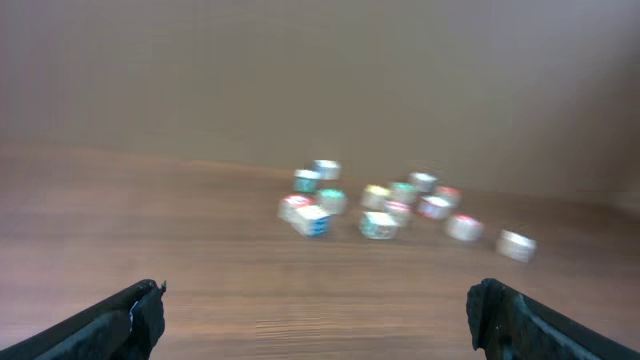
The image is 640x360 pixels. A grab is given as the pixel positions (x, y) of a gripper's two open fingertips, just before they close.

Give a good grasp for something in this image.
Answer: [[354, 219], [401, 239]]

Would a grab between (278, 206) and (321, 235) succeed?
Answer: Yes

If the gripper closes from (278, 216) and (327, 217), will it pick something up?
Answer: Yes

